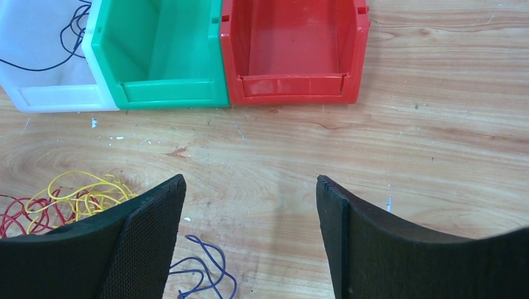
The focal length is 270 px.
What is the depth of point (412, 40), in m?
0.286
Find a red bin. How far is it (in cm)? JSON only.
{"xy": [294, 40], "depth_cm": 30.4}
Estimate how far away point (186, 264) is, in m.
0.254
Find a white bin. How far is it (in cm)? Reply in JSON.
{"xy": [61, 90], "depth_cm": 27.8}
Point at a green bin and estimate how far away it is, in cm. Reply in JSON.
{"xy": [156, 40], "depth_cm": 33.1}
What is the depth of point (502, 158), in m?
0.241
